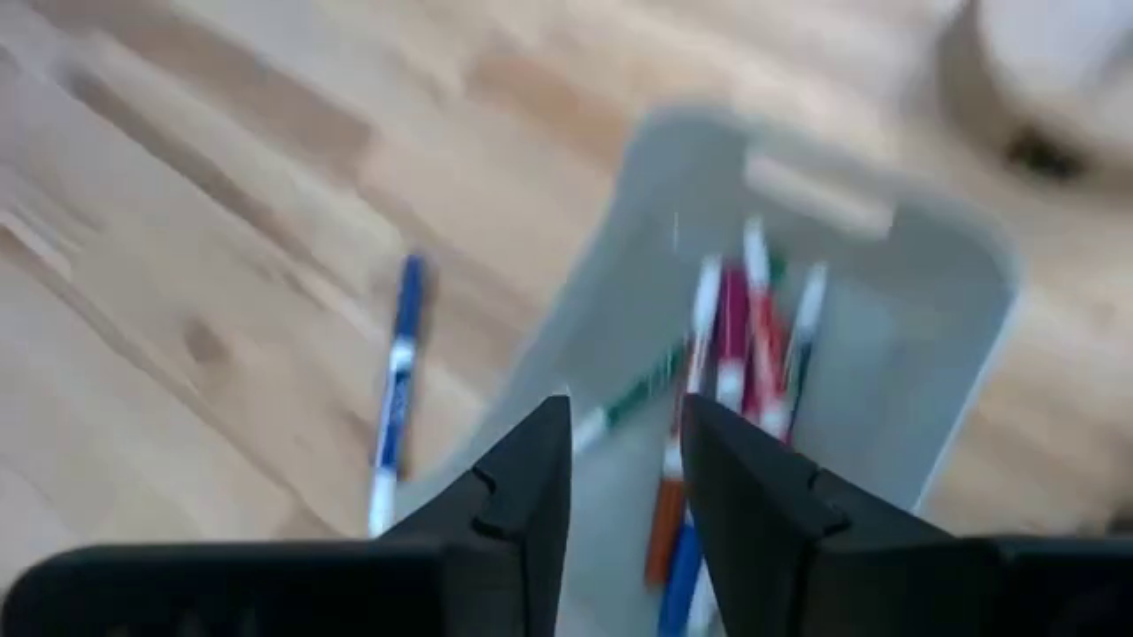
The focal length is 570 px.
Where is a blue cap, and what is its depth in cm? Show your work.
Pixel: (415, 273)
Opposite edges: (405, 336), (416, 256)
Span in the image = sqrt((416 - 405)**2 + (336 - 256)**2) = 81 px
True span ~ 4.3 cm
Distance from the camera = focal length * true span / span in the image = 570 * 4.3 / 81 = 30.3 cm
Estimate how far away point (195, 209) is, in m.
0.331
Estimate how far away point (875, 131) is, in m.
0.278
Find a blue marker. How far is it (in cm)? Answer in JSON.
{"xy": [402, 347], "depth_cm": 28.5}
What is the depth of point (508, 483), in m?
0.069
